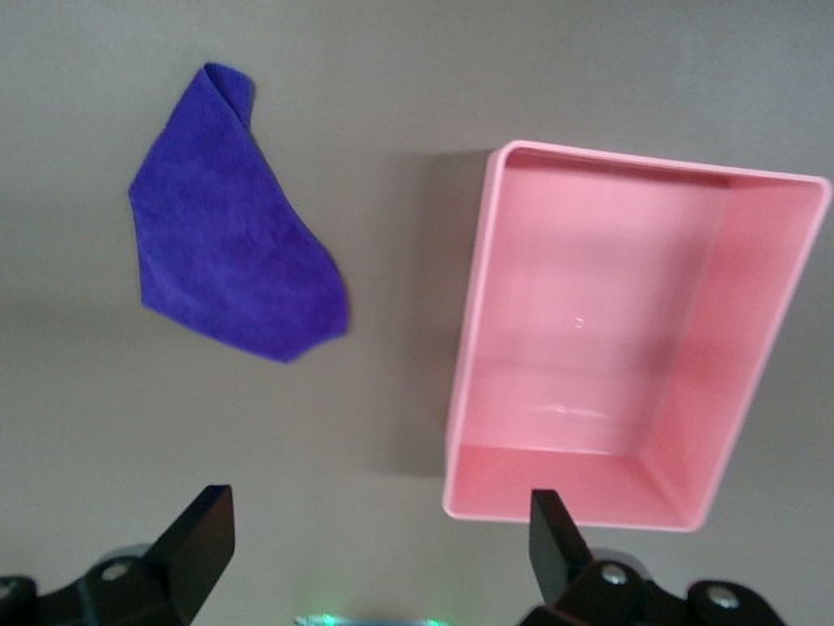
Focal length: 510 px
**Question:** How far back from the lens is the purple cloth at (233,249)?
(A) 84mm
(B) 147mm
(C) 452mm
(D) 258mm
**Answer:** (C)

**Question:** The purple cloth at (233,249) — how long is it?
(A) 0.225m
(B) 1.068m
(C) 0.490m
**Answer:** (A)

